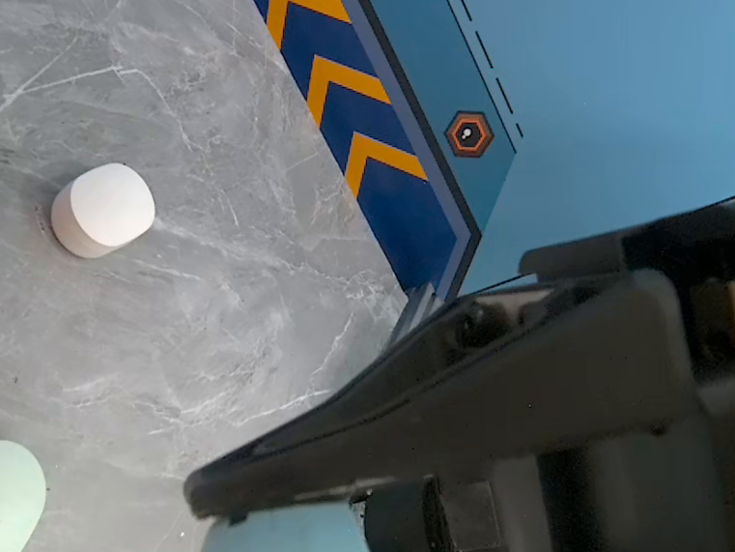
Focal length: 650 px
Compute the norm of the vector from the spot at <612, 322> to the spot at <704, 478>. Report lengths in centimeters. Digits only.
2.7

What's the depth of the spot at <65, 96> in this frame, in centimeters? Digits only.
36.9

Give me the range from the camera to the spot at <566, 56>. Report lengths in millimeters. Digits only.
615

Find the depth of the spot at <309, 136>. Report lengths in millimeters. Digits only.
605

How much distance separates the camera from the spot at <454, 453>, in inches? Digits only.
4.0

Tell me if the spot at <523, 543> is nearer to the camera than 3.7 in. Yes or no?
No.

